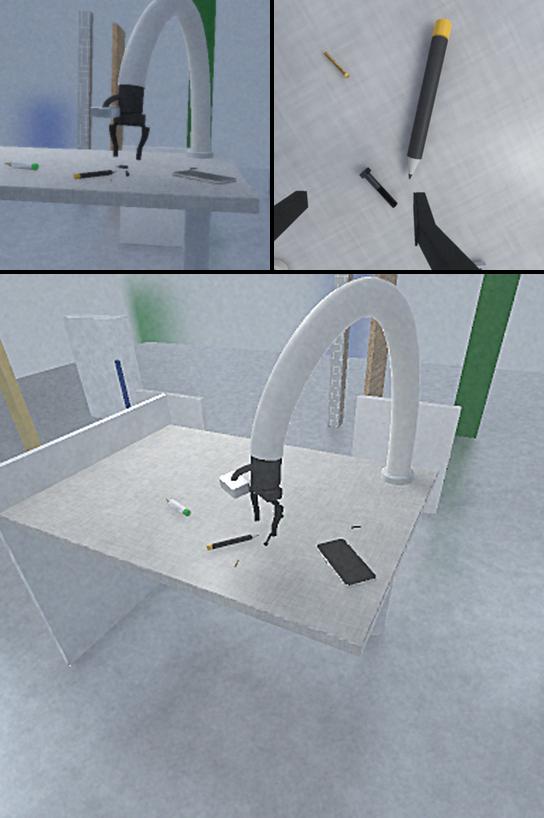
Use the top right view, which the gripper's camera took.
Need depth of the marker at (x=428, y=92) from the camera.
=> 12 cm
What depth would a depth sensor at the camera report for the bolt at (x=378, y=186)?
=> 14 cm
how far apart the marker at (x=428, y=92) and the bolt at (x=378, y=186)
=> 8 cm
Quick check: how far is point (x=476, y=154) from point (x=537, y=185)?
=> 6 cm
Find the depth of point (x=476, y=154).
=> 14 cm
